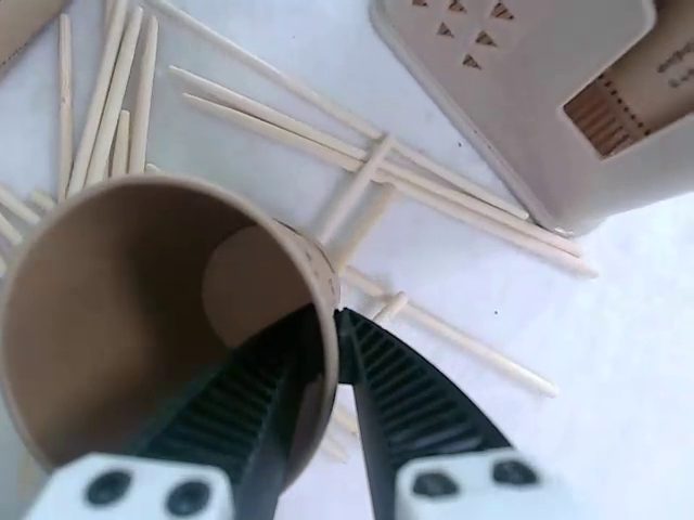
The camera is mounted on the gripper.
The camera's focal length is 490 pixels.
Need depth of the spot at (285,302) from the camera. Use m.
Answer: 0.196
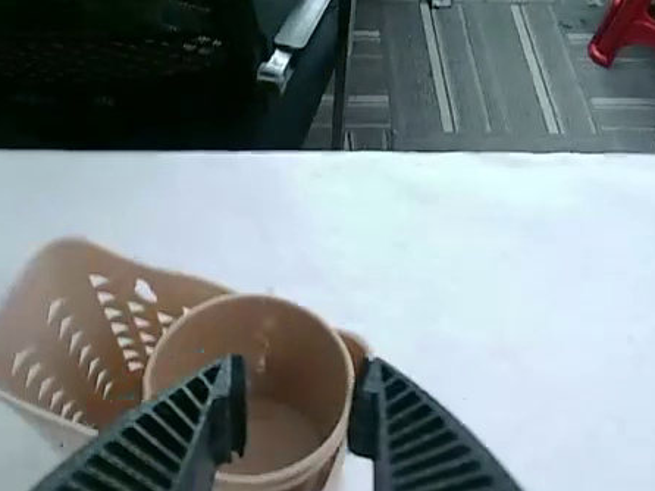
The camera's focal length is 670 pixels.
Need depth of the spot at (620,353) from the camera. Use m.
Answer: 0.423
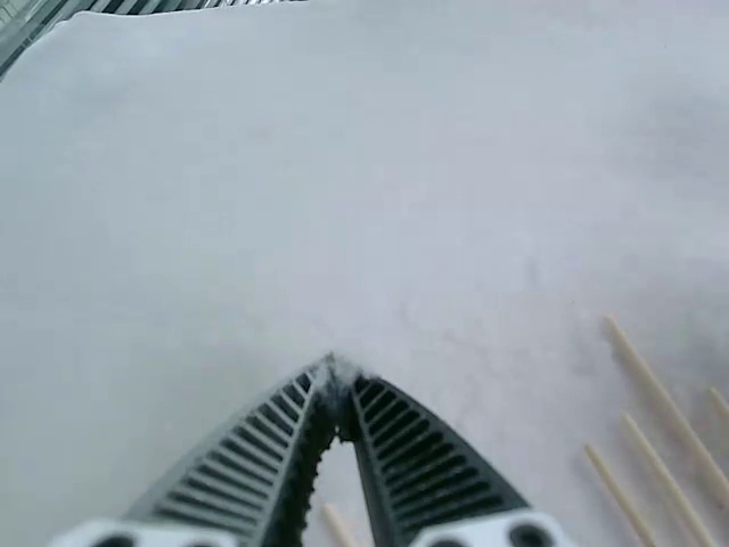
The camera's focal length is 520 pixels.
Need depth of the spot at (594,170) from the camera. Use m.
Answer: 0.241
